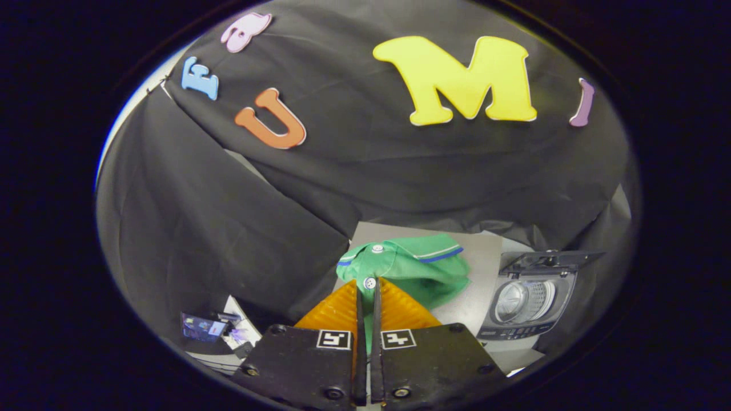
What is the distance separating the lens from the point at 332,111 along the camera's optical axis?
19.16 inches

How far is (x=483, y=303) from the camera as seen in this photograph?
0.923 feet

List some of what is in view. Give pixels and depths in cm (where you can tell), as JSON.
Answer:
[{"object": "small screen", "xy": [203, 328]}, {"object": "grey table", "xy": [485, 257], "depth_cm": 33.7}, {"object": "small toy washing machine", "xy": [528, 302]}, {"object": "green polo shirt", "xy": [420, 268]}]

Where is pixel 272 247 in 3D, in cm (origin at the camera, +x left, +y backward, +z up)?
(60.7, -100.1, -28.0)

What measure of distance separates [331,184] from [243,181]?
0.479m

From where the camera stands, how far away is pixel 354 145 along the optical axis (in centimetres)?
63.4

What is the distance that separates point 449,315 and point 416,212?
0.836 meters

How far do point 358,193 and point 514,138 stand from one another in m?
0.786

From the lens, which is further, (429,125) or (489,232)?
(489,232)

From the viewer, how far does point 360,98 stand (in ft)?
1.396

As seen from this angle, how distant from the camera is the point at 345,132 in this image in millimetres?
575

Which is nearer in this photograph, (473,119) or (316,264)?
(473,119)

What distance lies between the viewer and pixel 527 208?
78.1cm

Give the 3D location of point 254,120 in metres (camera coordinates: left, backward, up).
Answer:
(0.466, -0.542, 0.402)

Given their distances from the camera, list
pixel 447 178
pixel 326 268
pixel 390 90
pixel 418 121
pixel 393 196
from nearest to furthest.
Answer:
1. pixel 390 90
2. pixel 418 121
3. pixel 447 178
4. pixel 393 196
5. pixel 326 268

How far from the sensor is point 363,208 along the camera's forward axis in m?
1.132

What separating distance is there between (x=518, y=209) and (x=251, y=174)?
4.957 ft

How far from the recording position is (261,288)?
3.223 feet
